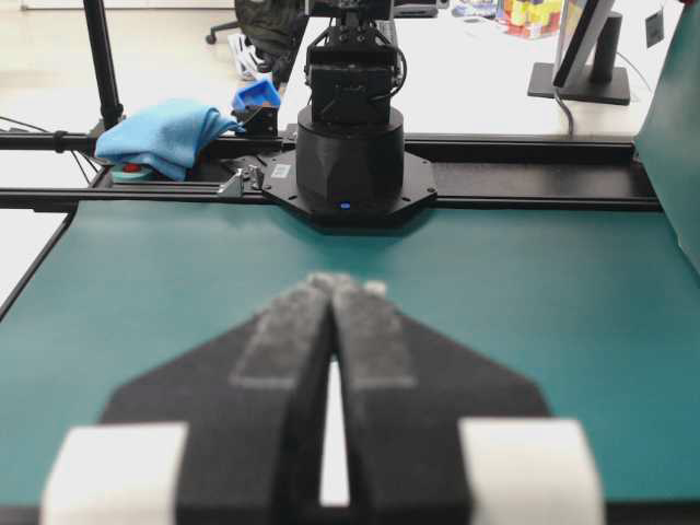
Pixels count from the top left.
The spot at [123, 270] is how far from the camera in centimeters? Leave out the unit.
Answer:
70.9
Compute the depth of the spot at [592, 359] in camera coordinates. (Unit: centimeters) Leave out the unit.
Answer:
59.7
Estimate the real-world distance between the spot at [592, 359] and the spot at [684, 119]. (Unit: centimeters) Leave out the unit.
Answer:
33.9
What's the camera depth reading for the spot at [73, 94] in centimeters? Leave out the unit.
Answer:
370.1
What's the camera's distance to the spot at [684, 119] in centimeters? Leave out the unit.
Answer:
77.4
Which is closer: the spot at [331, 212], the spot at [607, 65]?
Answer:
spot at [331, 212]
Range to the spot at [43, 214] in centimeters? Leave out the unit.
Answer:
81.5
